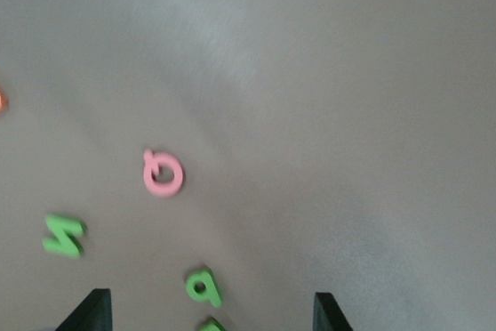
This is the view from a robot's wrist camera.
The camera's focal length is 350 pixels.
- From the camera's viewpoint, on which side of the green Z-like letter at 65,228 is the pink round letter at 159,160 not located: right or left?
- Left
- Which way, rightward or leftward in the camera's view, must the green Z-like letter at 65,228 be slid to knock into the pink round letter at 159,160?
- Rightward
